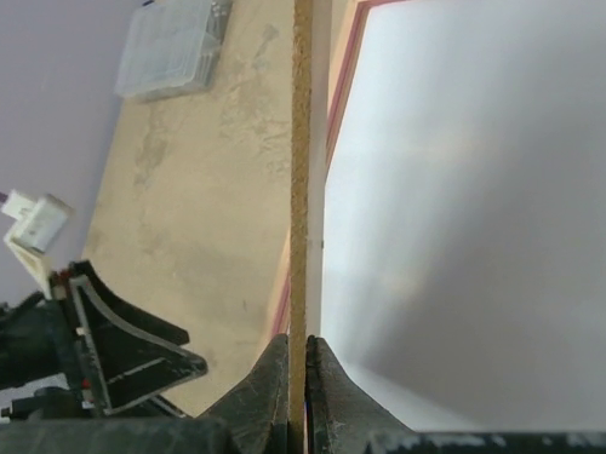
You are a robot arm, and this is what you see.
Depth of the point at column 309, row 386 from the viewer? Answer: Roughly 100 millimetres.
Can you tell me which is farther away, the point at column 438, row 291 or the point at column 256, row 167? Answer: The point at column 256, row 167.
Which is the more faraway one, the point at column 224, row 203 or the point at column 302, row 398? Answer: The point at column 224, row 203.
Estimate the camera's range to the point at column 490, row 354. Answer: Roughly 369 millimetres.
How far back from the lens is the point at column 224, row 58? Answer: Roughly 691 millimetres.
